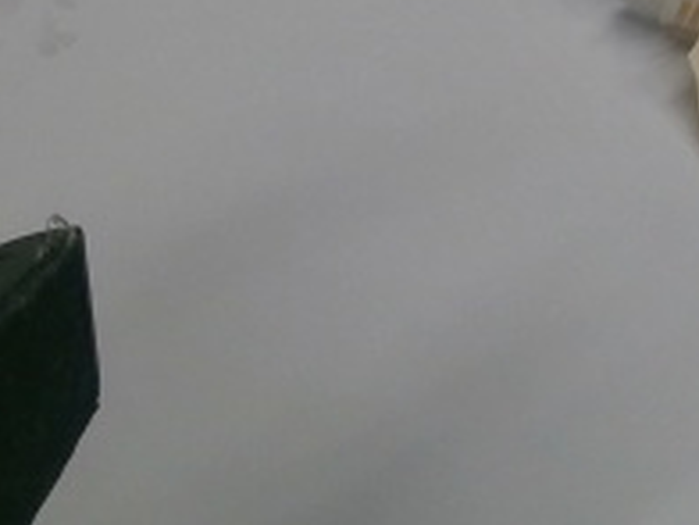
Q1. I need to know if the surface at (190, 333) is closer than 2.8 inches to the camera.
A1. No.

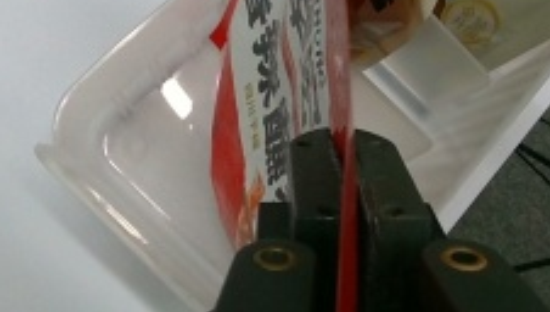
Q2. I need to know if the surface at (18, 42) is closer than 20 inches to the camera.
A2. Yes.

